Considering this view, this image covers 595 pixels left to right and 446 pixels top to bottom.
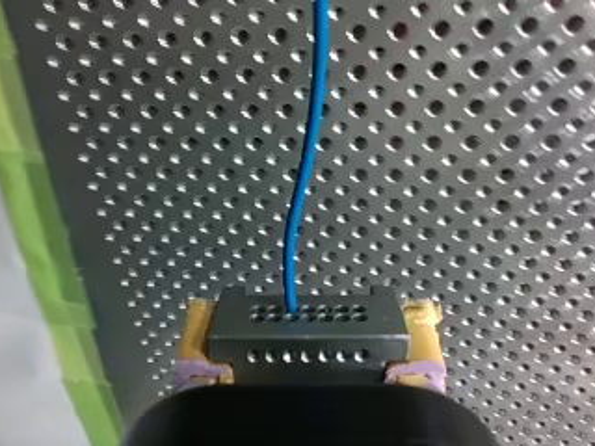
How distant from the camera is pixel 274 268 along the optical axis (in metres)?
0.37

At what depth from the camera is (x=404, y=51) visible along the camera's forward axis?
28.2cm

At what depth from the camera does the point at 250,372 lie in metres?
0.12

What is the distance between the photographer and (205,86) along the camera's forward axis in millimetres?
311

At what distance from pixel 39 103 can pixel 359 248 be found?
21.1 cm

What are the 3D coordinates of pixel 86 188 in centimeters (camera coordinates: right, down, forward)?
(-13.6, -2.2, 36.4)

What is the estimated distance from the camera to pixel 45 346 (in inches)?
18.24

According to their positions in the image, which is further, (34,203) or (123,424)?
(123,424)

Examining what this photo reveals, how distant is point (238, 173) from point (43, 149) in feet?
0.41

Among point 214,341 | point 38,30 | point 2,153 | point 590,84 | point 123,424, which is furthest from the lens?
point 123,424

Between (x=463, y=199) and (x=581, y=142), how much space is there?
2.61 inches

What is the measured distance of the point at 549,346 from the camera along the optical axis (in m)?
0.37

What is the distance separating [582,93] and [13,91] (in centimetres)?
31.3

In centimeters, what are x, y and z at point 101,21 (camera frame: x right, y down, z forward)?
(-10.4, -10.7, 30.2)

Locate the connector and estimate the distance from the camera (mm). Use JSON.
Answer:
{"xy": [307, 329], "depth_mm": 112}

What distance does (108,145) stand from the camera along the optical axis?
34.3 cm

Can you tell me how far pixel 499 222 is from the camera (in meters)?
0.33

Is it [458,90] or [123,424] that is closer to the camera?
[458,90]
